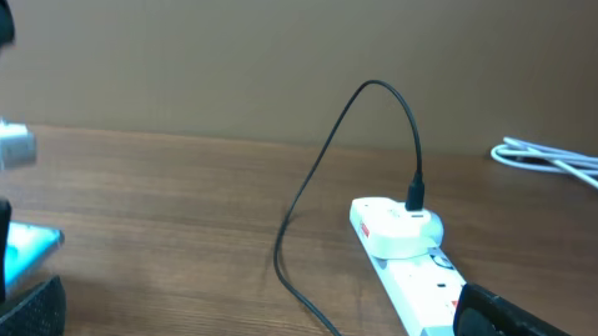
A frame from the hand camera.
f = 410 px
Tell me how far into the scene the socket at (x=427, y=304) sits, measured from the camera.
33.2 centimetres
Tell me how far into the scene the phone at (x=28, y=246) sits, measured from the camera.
31.1 centimetres
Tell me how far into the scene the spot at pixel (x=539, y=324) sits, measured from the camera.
7.8 centimetres
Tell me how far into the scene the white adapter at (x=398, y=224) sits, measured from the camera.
37.0 centimetres
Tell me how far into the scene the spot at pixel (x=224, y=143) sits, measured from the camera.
62.5 centimetres
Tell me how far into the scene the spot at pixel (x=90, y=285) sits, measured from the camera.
33.7 centimetres
